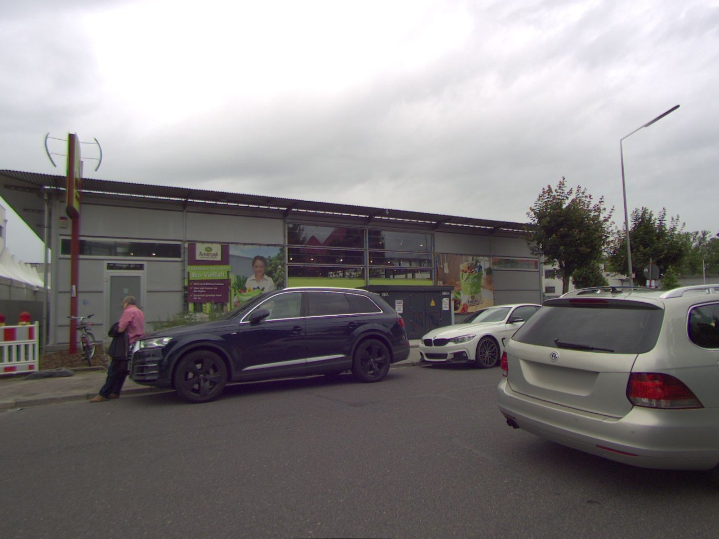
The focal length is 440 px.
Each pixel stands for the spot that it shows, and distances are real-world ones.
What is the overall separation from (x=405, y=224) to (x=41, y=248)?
13.9 metres

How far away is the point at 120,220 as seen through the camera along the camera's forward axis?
14.4 m

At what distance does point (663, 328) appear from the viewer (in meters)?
4.52

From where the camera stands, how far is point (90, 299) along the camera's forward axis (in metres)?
13.8

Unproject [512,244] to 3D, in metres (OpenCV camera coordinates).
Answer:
(8.19, -1.29, 24.00)

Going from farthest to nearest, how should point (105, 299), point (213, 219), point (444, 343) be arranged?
1. point (213, 219)
2. point (105, 299)
3. point (444, 343)

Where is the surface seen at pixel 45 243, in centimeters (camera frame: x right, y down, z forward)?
(-968, -76, 1336)

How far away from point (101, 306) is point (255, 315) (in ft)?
31.1

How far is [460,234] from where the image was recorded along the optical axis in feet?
72.6

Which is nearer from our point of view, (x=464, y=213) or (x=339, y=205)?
(x=339, y=205)

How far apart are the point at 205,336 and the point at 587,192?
20.2 m

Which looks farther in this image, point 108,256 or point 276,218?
point 276,218

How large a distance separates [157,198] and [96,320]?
4.34 metres

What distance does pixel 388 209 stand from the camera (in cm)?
1870

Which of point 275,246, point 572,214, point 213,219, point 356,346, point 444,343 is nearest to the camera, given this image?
point 356,346

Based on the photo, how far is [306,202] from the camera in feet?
57.0

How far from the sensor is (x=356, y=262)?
18.9 m

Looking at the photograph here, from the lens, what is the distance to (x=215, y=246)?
15.8 metres

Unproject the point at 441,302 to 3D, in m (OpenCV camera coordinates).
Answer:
(3.04, 1.16, 16.52)

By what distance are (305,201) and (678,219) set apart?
22.4 metres

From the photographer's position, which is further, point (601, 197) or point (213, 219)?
point (601, 197)

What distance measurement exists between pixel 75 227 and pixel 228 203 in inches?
204

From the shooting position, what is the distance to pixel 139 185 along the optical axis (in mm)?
14550
